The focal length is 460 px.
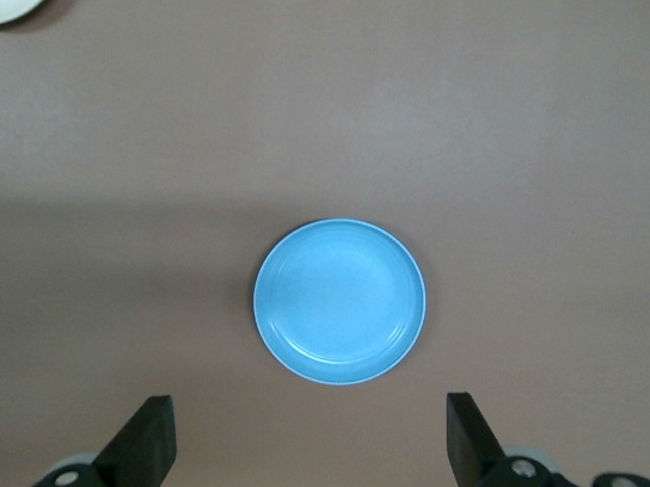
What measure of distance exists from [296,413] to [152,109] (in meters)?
0.399

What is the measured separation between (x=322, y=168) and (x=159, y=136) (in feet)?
0.614

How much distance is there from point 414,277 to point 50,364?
1.479 ft

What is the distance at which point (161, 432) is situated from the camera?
14.2cm

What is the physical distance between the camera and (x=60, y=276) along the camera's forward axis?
1.820 ft

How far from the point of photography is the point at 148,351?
0.568 meters

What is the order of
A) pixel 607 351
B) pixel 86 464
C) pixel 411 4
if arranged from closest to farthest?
pixel 86 464
pixel 411 4
pixel 607 351

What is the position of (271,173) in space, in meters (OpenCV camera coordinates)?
(-0.060, -0.080, 0.530)

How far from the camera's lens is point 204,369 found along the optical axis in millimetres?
570

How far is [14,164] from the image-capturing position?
0.534 m

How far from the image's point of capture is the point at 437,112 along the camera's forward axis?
515 mm

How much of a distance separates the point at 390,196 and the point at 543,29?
25.2 cm

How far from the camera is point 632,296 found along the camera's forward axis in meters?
0.544

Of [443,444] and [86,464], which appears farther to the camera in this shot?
[443,444]

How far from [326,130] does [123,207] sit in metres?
0.250

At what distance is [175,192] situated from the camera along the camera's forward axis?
1.758 feet

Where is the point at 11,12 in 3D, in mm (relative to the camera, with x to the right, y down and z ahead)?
(-332, -245, 493)

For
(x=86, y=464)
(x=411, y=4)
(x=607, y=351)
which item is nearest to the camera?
(x=86, y=464)

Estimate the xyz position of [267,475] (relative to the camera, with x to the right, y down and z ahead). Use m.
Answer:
(-0.073, 0.294, 0.592)

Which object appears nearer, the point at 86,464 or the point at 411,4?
the point at 86,464

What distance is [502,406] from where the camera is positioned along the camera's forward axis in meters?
0.571

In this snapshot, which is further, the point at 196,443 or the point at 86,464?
the point at 196,443

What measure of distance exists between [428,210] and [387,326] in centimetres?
14.5
